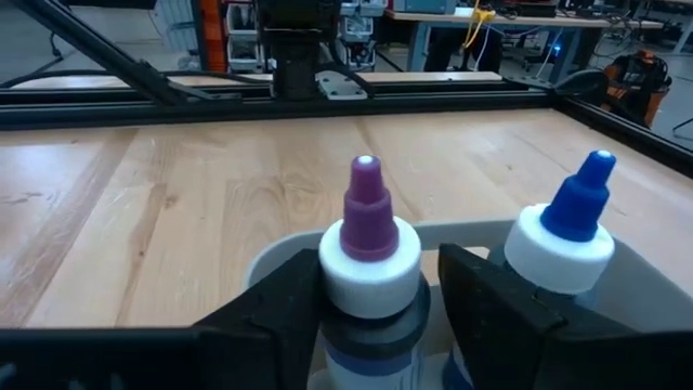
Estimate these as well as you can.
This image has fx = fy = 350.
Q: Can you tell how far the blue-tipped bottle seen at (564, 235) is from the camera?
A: 0.100 meters
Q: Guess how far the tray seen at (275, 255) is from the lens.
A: 0.118 meters
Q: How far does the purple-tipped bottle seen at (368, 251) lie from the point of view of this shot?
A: 0.087 meters
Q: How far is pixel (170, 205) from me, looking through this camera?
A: 0.266 meters
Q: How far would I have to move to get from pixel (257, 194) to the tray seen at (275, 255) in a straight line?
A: 0.173 meters
